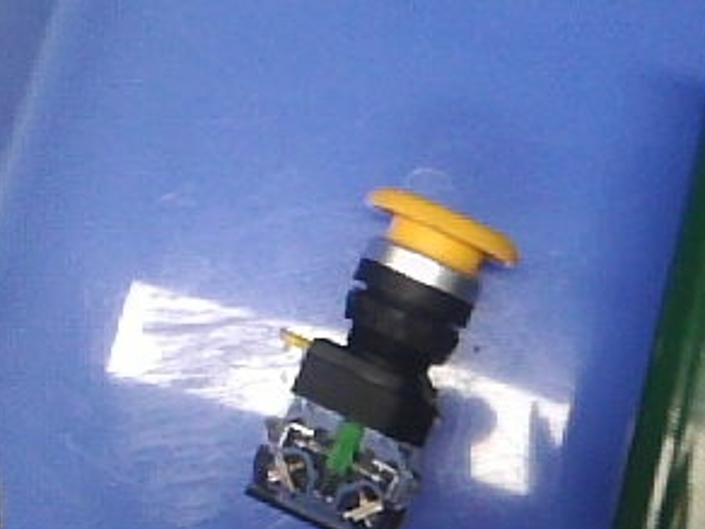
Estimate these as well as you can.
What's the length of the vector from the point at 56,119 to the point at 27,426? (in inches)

3.1

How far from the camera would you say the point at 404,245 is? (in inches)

10.7

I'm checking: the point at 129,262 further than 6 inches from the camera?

yes

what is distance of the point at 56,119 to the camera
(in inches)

12.2

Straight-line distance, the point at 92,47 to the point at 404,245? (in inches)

4.1

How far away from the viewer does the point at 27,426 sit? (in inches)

11.8

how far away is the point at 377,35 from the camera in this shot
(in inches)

12.2

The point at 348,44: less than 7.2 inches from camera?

no

